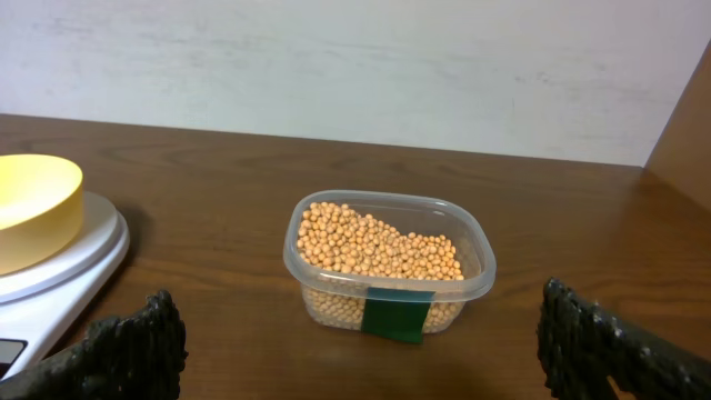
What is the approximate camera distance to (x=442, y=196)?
19.19 inches

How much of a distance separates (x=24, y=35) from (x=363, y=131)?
51.9cm

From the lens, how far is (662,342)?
61 millimetres

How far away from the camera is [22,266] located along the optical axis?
258 mm

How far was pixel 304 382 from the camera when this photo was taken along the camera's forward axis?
0.251 meters

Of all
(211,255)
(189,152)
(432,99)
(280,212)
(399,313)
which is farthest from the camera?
(432,99)

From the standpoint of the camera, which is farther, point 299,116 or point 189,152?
point 299,116

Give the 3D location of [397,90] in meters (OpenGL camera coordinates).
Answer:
(0.072, 0.172, -0.577)

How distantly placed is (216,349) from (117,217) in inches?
6.45

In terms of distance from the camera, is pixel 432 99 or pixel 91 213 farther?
pixel 432 99

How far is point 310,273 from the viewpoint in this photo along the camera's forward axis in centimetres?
24.2

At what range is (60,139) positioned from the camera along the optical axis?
531 mm

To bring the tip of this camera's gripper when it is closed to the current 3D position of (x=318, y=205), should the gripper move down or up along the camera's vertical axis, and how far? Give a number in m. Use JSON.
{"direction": "up", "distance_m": 0.029}

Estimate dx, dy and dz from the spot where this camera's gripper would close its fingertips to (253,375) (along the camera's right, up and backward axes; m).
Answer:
(-0.069, -0.090, -0.158)

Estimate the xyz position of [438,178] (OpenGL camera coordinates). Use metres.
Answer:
(0.127, 0.029, -0.531)

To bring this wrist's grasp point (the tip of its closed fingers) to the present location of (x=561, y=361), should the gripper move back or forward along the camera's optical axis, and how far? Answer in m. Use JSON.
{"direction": "back", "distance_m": 0.018}

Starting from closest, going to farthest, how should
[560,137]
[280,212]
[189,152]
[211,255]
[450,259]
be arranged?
[450,259]
[211,255]
[280,212]
[189,152]
[560,137]

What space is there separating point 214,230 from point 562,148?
591 millimetres

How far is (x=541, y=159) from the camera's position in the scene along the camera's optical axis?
2.072ft

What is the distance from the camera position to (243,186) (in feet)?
1.528

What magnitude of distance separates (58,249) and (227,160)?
0.267 metres

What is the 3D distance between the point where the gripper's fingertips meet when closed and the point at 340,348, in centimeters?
20.0

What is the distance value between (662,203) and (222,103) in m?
0.688

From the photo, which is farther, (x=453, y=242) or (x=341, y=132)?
(x=341, y=132)

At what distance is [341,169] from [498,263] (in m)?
0.253

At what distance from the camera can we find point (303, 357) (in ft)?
0.879

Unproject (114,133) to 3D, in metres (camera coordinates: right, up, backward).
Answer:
(-0.375, 0.101, -0.566)
